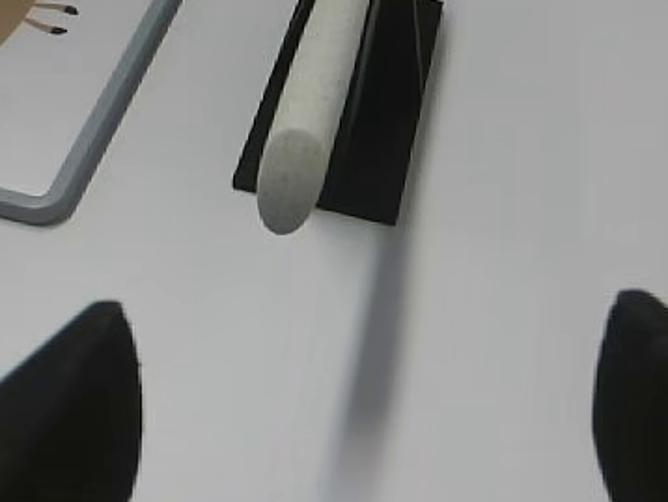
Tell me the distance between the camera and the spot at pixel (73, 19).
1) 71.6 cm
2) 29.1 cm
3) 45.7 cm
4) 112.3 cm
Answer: 3
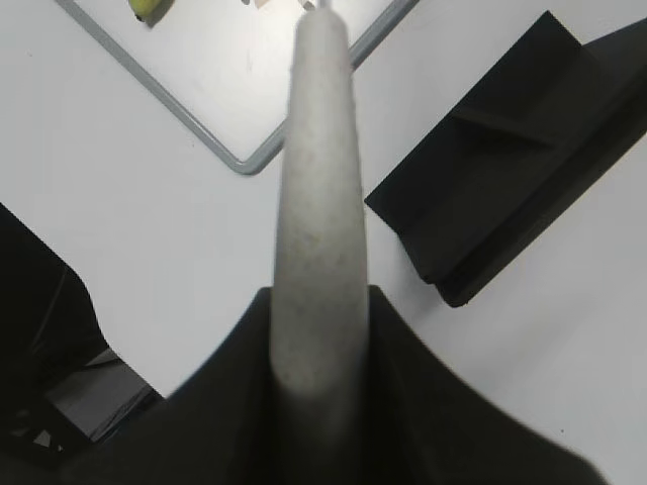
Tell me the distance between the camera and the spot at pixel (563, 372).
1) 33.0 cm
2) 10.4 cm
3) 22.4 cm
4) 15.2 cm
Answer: 1
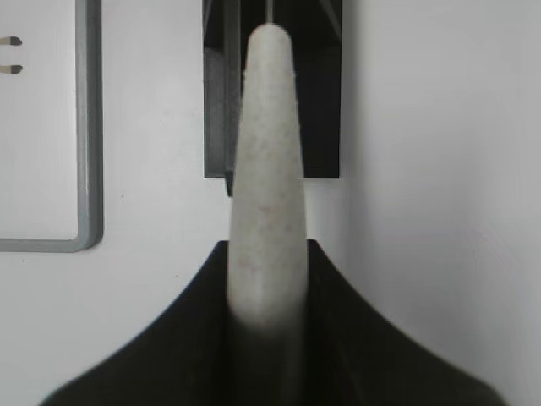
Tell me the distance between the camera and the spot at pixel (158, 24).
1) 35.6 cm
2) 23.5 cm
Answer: 2
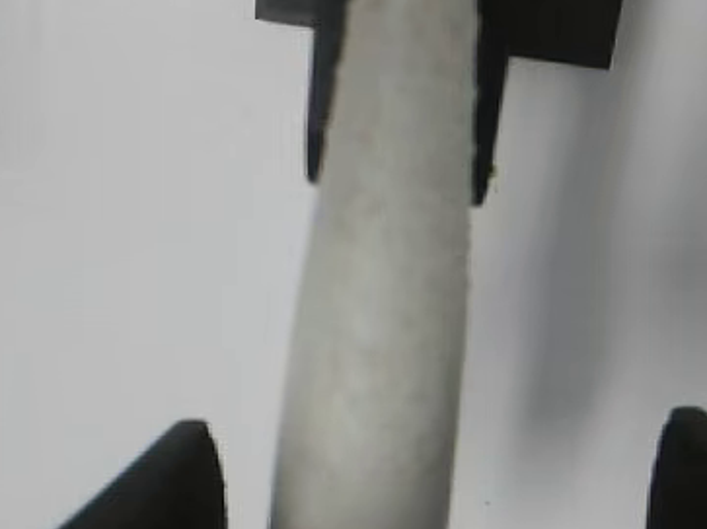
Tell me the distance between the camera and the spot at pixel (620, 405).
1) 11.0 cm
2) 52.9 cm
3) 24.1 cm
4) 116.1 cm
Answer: 3
